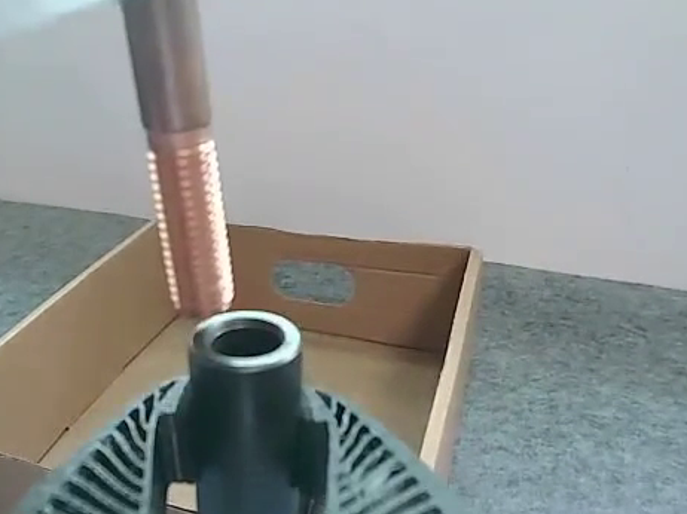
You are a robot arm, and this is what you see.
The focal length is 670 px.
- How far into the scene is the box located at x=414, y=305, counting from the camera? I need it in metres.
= 0.354
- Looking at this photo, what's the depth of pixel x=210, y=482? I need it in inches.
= 4.5
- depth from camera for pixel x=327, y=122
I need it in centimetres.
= 44.8
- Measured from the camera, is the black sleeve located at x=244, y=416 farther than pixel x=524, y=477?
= no
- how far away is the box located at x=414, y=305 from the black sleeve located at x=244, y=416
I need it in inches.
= 10.0
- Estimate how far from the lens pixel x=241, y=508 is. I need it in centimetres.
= 11.4
